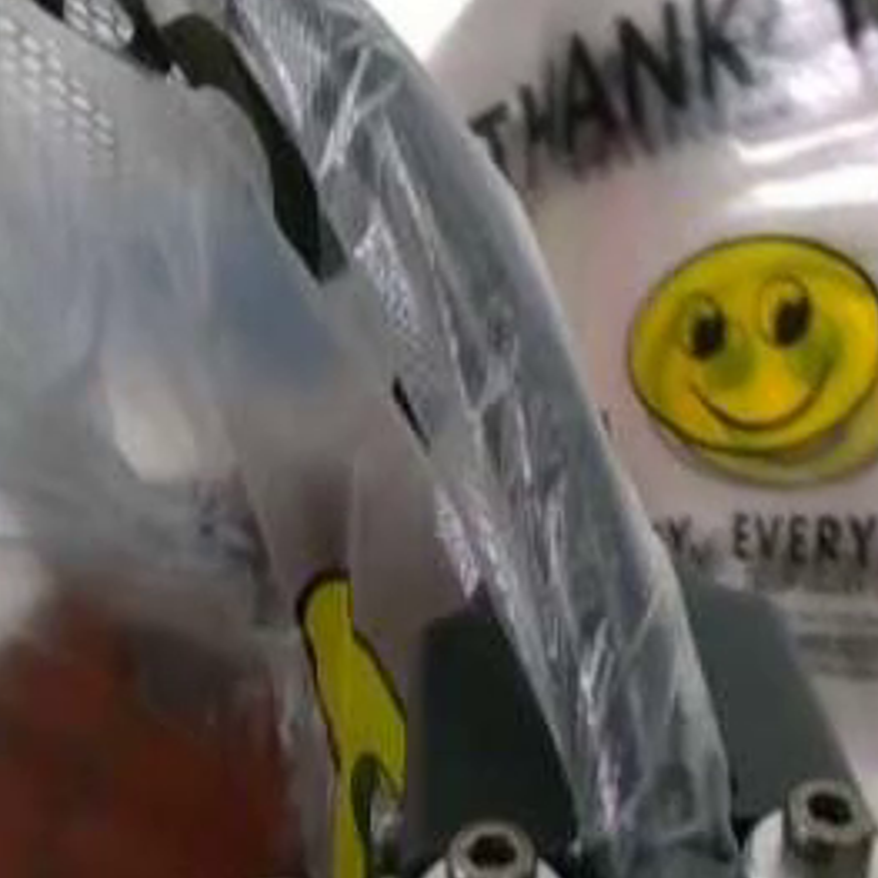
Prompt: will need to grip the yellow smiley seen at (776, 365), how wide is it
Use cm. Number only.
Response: 9.0

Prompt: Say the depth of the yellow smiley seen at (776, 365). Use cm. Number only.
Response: 39.2

